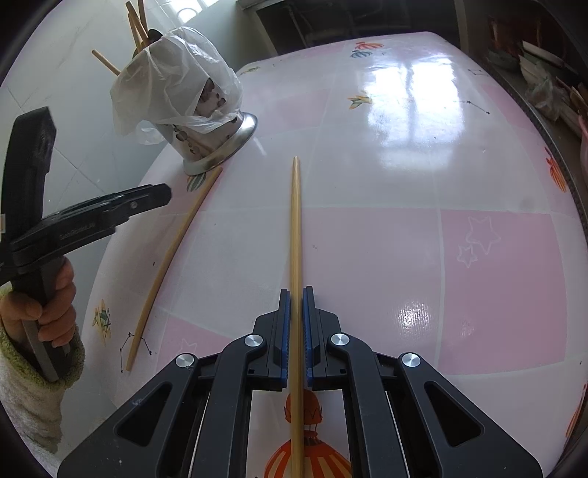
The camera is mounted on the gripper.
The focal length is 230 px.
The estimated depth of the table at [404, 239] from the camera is 124 mm.
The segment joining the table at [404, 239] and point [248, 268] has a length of 104 mm.
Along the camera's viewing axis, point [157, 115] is 156 mm out.
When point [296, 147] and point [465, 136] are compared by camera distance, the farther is point [296, 147].
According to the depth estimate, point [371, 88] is 217 mm from the camera.
